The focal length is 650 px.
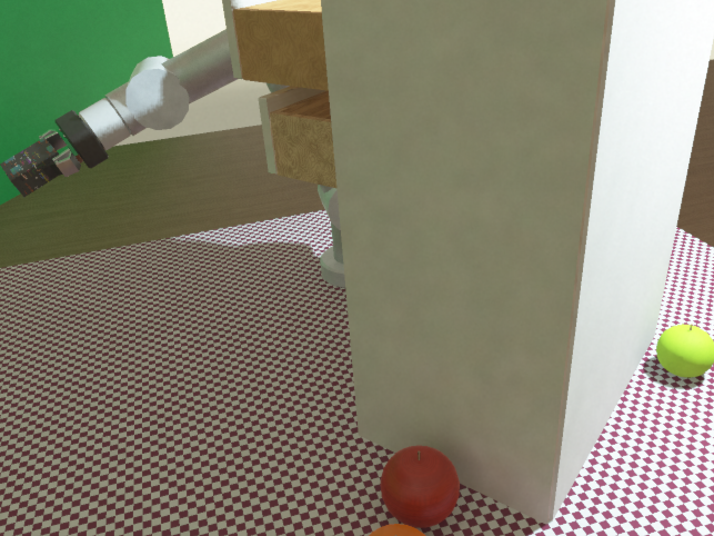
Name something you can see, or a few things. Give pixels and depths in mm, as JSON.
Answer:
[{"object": "box", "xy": [30, 167], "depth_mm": 908}]

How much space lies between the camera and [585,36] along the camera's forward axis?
1.439 ft

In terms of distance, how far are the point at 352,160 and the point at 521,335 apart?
224 mm

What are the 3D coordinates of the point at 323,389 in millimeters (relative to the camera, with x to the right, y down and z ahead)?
(-45, 165, 879)

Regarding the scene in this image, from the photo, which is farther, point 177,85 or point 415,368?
point 177,85

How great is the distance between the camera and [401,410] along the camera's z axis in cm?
72.9

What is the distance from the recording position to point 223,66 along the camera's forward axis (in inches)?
36.68

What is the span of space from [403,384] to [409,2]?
39.0 cm

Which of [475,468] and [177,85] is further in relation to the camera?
[177,85]

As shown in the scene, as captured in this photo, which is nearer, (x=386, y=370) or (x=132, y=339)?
(x=386, y=370)

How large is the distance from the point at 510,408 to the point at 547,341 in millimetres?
96

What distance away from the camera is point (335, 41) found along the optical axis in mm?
565

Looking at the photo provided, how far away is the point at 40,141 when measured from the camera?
96.9 cm

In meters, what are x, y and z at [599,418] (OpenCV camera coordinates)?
(0.278, 0.173, 0.740)

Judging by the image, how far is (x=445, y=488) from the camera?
64.2 centimetres

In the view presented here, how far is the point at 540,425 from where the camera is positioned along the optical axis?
0.61 meters

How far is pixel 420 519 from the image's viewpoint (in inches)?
25.24

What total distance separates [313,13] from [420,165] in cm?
17.3
